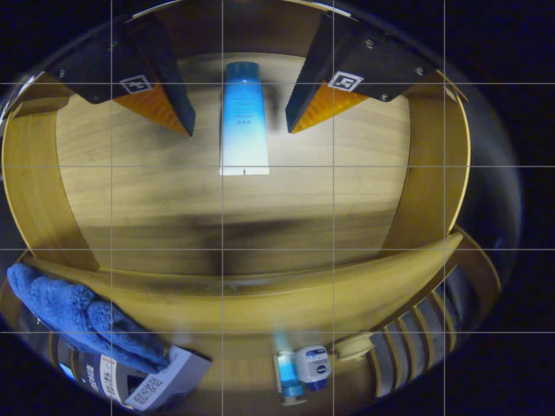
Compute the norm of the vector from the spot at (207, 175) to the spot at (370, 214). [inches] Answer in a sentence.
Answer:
The distance separating the spot at (207, 175) and the spot at (370, 214) is roughly 9 inches.
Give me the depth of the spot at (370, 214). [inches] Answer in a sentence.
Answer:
The spot at (370, 214) sits 10 inches from the camera.
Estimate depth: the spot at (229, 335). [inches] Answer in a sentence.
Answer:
The distance between the camera and the spot at (229, 335) comes out to 6 inches.
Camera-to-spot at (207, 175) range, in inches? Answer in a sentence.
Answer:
The spot at (207, 175) lies at roughly 7 inches from the camera.
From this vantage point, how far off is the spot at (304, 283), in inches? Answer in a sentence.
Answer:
The distance between the lens and the spot at (304, 283) is 4 inches.
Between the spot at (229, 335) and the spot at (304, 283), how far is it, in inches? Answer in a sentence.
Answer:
The real-world distance between the spot at (304, 283) and the spot at (229, 335) is approximately 5 inches.
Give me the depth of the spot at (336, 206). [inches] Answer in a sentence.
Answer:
Along the camera's viewing axis, the spot at (336, 206) is 9 inches out.
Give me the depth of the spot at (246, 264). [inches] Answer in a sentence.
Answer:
From where the picture was taken, the spot at (246, 264) is about 10 inches away.
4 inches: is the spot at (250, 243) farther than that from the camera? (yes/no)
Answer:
yes
